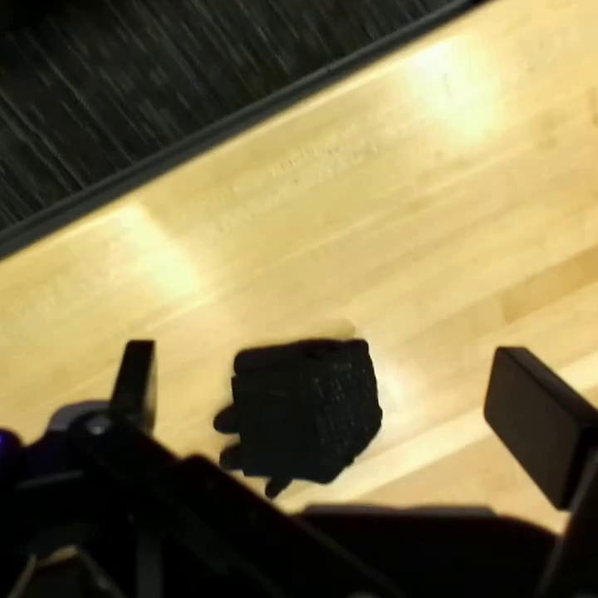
How wide is the folded black glove, for grasping purposes?
=> 117mm
Find the depth of the folded black glove.
=> 417mm
